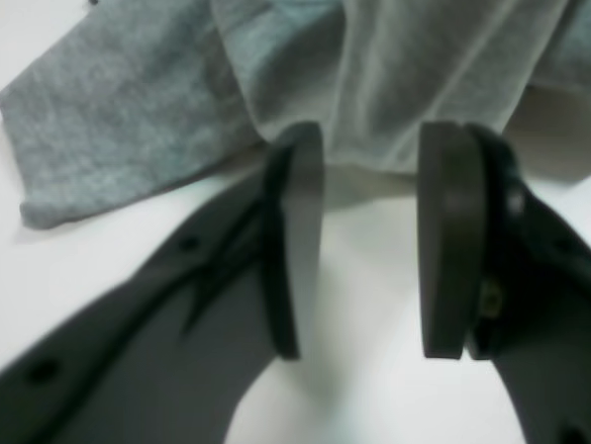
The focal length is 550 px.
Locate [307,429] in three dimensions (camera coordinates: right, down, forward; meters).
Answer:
(0.004, 0.060, 0.164)

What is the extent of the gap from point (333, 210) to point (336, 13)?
0.228 feet

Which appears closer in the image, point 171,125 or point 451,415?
point 451,415

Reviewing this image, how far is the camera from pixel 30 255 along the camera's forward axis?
0.22 meters

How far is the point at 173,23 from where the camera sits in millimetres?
227

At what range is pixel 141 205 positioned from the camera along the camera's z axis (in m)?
0.22

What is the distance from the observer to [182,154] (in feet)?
0.73

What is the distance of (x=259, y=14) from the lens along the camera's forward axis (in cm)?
20.1

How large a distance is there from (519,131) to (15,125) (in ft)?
0.66

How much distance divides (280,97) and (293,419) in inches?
4.23

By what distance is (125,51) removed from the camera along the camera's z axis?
0.764 feet

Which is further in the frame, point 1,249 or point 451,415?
point 1,249

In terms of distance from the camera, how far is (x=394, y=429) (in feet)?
0.52

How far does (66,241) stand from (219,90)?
8.0 centimetres

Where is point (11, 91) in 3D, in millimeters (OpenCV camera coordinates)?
(-114, -54, 242)

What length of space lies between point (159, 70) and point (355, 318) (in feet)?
0.42

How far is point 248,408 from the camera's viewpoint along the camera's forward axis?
0.565 feet

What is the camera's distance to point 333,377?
17.0cm

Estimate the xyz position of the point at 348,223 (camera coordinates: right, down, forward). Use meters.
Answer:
(0.019, 0.000, 0.195)

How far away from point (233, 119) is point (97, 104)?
59mm
